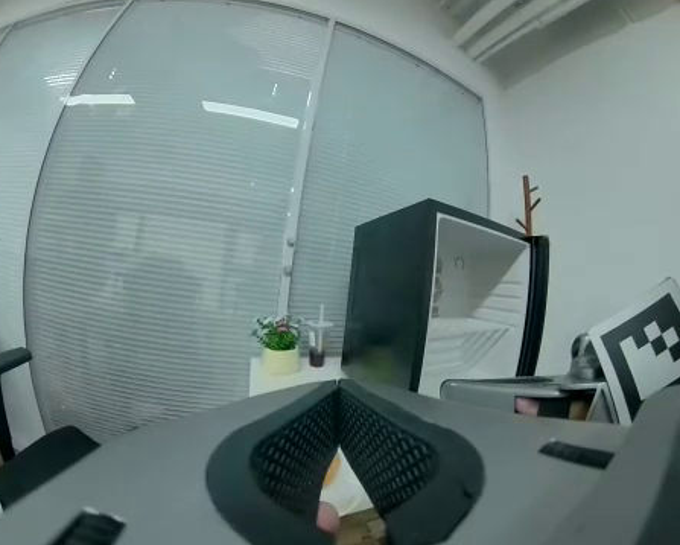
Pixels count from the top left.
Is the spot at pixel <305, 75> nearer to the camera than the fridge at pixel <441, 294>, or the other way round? fridge at pixel <441, 294>
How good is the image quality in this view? The picture is a little soft, with wide-angle distortion that bends straight lines, but the indoor lighting is bright enough to see the main things.
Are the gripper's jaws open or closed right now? The jaws are parted at the near end but come together at the far end, so the gripper looks at least mostly closed.
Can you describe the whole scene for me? This is an indoor room with large glass panels covered by blinds on the left and a white wall on the right. A dark appliance with a white interior stands open near the middle, beside a light surface holding a flowering plant in a pale yellow pot. Grey and black gripper parts fill the foreground, and a black-and-white marker is at the right edge.
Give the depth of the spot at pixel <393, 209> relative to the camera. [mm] 951
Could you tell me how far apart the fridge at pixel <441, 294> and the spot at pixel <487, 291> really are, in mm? 147
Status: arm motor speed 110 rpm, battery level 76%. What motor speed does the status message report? The status message reports an arm motor speed of 110 rpm.
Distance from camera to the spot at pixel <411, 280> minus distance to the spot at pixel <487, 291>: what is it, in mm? -217
